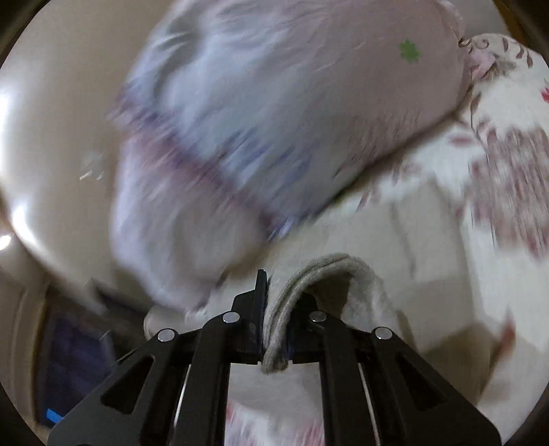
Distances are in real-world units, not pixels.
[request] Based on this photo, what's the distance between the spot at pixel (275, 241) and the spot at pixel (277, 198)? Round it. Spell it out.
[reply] nine centimetres
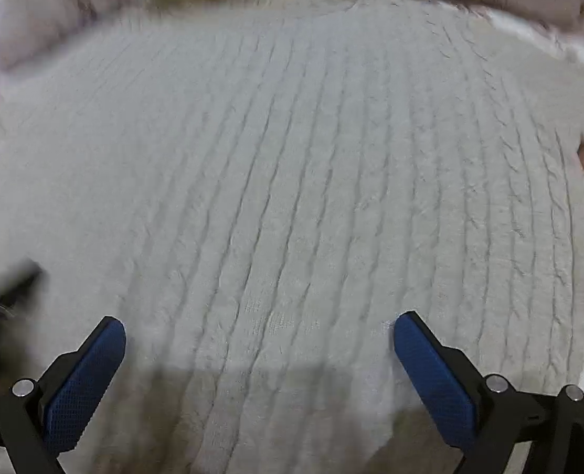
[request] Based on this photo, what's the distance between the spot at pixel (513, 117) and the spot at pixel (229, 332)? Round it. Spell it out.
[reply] twenty-four centimetres
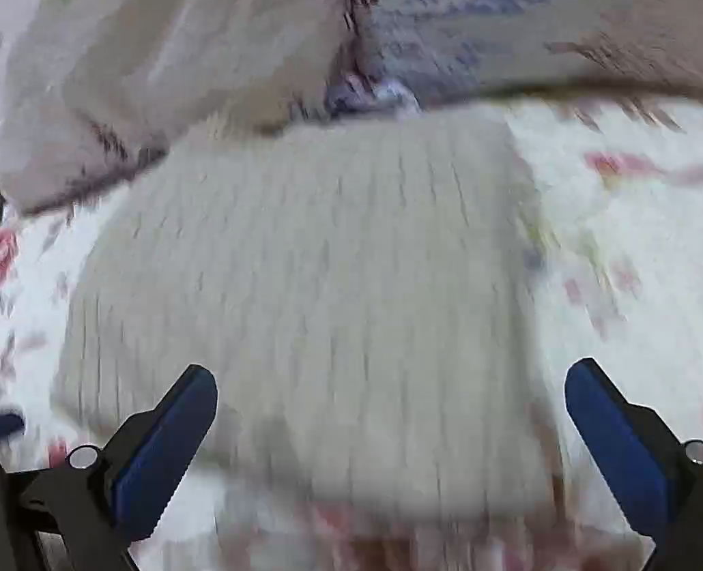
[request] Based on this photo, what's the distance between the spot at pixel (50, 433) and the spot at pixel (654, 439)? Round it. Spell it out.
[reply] twenty-three centimetres
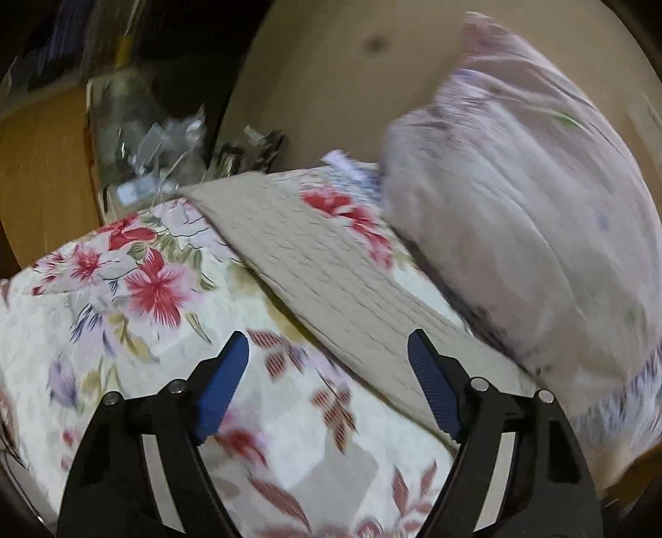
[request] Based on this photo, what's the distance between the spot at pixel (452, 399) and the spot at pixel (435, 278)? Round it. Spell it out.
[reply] twenty-three centimetres
